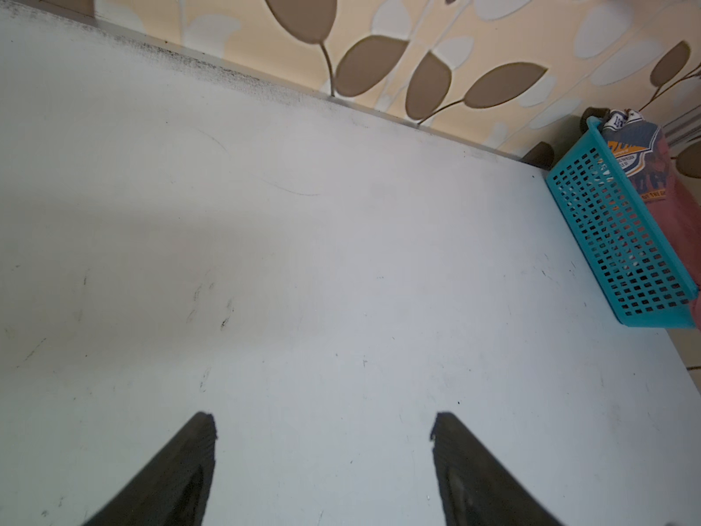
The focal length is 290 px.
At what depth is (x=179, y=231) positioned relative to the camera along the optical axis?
0.757ft

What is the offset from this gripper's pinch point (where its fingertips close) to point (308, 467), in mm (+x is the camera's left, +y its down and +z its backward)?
(23, 90, -121)

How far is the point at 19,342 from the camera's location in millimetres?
161

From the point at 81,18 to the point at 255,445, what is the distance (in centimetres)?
40.6

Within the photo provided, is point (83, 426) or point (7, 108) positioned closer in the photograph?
point (83, 426)

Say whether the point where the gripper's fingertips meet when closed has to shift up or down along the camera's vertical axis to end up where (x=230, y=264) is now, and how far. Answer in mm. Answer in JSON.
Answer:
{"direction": "up", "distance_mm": 49}

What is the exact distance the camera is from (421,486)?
0.825 feet

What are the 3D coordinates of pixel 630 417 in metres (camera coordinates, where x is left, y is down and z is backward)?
(-0.378, 0.196, -0.433)

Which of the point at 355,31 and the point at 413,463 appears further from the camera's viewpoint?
the point at 355,31

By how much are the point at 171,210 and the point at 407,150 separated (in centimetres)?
31.8

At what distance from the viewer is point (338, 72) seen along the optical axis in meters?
0.396

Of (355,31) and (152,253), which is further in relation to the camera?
(355,31)

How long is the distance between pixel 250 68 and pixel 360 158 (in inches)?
6.93

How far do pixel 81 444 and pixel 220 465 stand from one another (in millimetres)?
82

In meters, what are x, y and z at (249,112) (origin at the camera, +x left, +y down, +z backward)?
(0.112, -0.155, -0.314)

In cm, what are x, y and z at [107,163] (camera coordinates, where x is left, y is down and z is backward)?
(19.9, -7.6, -22.3)

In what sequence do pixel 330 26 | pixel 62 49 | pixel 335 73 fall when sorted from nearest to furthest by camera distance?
pixel 62 49
pixel 330 26
pixel 335 73

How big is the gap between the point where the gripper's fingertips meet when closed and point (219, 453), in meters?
0.143

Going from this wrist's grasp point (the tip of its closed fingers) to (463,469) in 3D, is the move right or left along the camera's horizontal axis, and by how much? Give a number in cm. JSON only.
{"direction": "right", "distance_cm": 3.8}

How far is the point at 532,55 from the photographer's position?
1.424 ft

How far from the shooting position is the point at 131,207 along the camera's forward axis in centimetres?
22.0

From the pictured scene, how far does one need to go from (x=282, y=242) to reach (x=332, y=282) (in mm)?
60

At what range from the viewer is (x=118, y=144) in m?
0.232

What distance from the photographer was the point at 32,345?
0.535 feet

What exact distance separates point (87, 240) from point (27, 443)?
12.0 cm

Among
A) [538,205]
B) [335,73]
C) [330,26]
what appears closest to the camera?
[330,26]

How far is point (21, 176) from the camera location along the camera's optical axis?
0.191m
